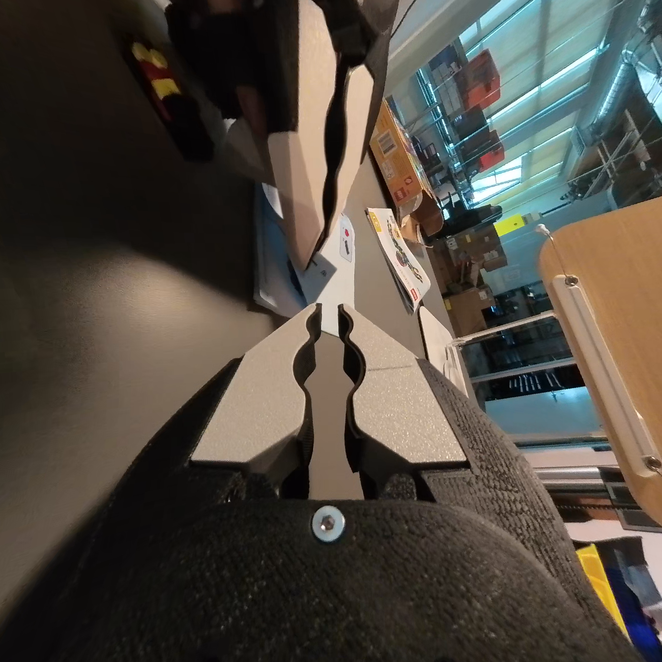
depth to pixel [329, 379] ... 18 centimetres
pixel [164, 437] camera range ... 7 centimetres
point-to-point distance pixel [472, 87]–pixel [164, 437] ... 454 centimetres
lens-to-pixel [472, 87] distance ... 320 centimetres
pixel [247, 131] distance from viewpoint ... 14 centimetres
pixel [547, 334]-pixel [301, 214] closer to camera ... Pixel [301, 214]
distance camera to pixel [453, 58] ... 283 centimetres
